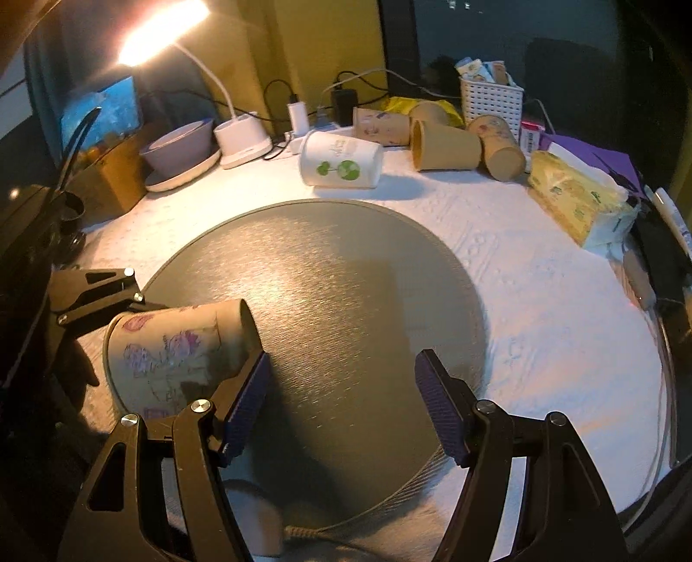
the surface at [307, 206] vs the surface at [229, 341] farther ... The surface at [307, 206]
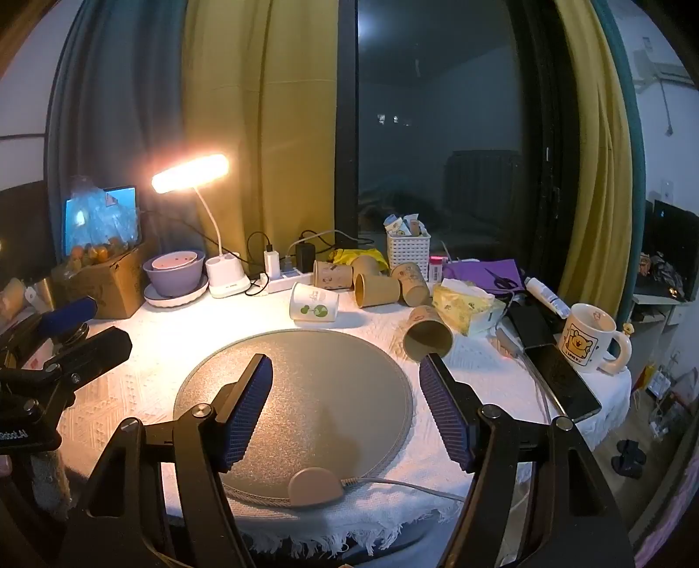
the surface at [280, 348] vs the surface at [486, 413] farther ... The surface at [280, 348]
